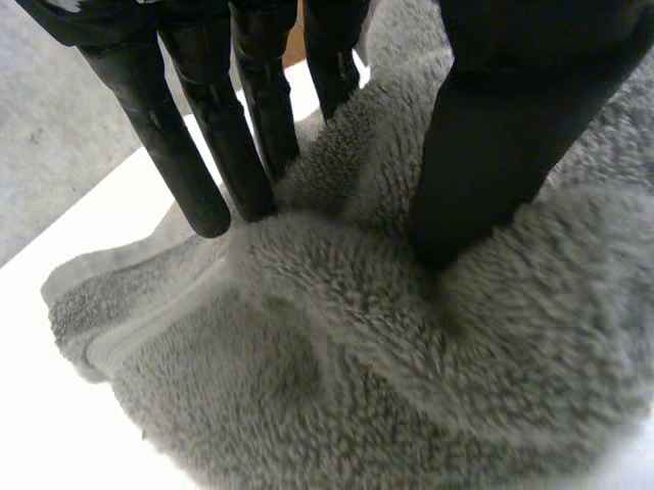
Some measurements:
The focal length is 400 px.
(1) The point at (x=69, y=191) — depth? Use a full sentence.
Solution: From the lens, the point at (x=69, y=191) is about 64.2 centimeters away.
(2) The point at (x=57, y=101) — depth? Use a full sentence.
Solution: From the lens, the point at (x=57, y=101) is about 65.0 centimeters away.
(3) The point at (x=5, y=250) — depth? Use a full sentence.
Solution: From the lens, the point at (x=5, y=250) is about 55.0 centimeters away.
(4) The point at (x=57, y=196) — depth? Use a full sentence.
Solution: From the lens, the point at (x=57, y=196) is about 62.3 centimeters away.
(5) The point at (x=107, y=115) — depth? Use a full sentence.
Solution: From the lens, the point at (x=107, y=115) is about 72.6 centimeters away.
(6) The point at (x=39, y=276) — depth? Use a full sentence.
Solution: From the lens, the point at (x=39, y=276) is about 49.1 centimeters away.
